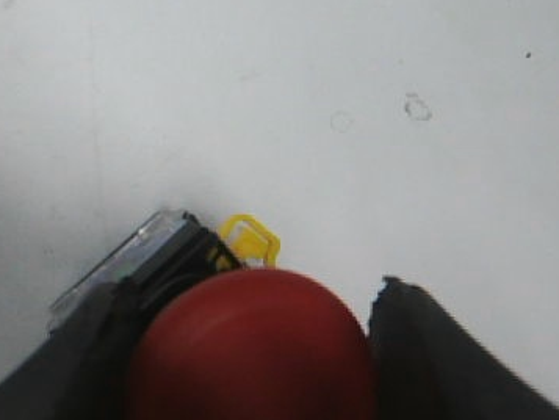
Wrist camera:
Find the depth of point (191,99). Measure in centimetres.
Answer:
approximately 17.6 centimetres
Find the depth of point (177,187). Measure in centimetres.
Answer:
approximately 17.6 centimetres
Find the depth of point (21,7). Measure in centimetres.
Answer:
approximately 15.9 centimetres
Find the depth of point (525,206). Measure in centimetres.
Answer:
approximately 22.2 centimetres
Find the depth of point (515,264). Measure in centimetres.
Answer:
approximately 22.2 centimetres
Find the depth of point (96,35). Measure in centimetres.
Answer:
approximately 16.6 centimetres
